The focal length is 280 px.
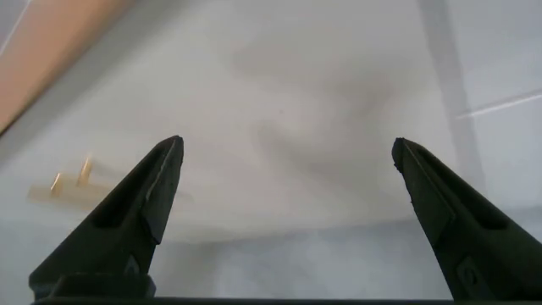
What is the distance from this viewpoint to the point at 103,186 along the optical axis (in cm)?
38.3

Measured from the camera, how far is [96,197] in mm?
412

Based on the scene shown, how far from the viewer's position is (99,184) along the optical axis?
0.38m
